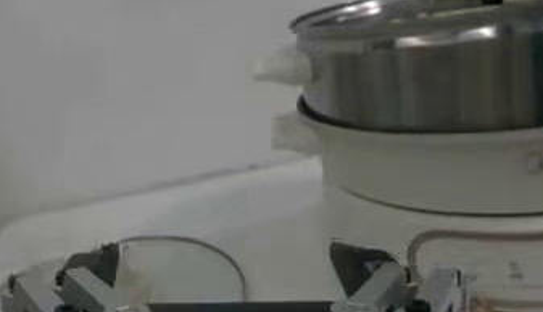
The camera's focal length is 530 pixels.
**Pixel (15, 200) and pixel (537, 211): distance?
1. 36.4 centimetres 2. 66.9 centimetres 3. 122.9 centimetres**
2.

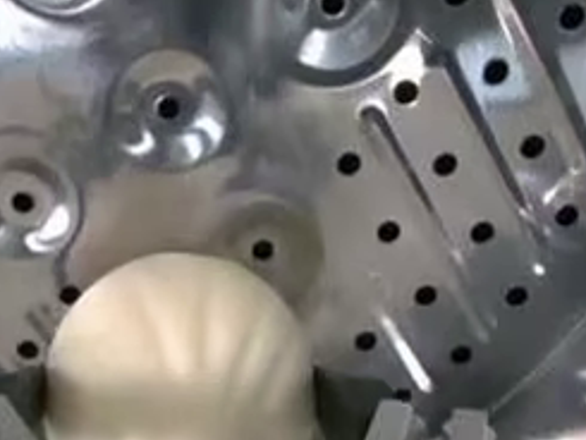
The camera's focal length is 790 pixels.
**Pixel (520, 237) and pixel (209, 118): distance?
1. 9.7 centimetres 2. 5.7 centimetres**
1.

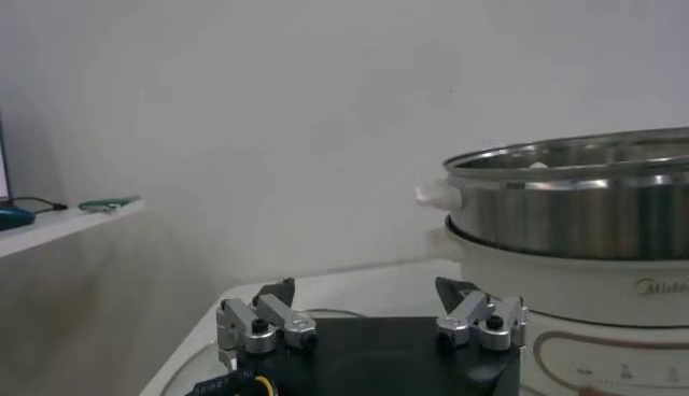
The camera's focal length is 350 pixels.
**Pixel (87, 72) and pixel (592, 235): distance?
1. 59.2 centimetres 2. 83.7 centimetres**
2.

